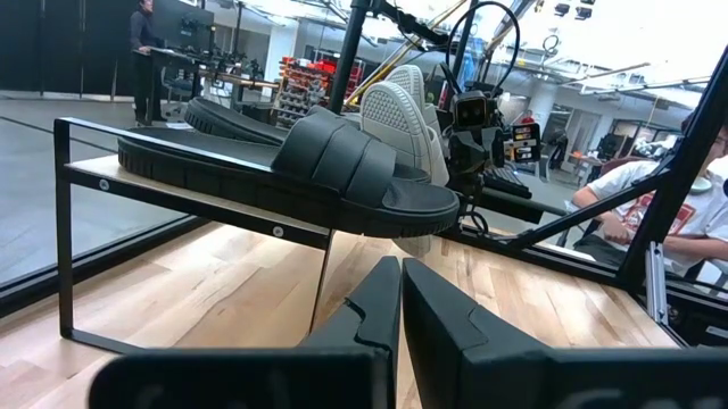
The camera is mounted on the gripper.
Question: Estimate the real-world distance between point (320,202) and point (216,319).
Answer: 6.2 inches

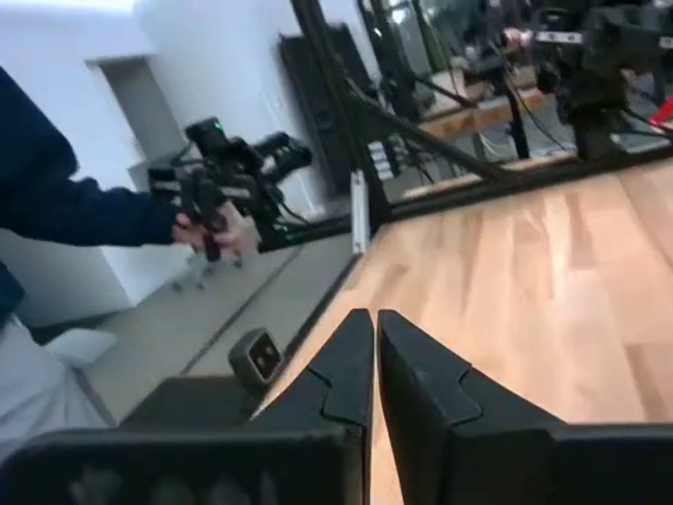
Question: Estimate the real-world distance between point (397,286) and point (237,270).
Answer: 138.7 inches

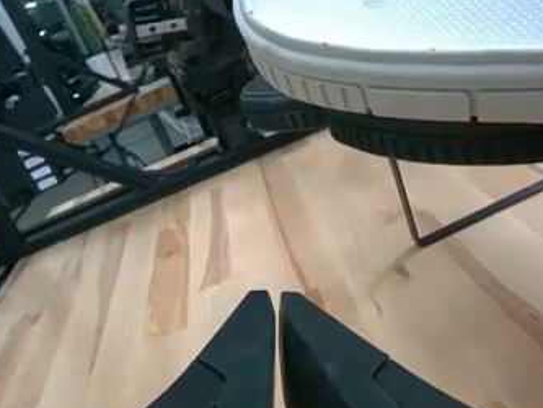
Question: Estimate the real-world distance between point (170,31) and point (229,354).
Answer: 18.1 inches

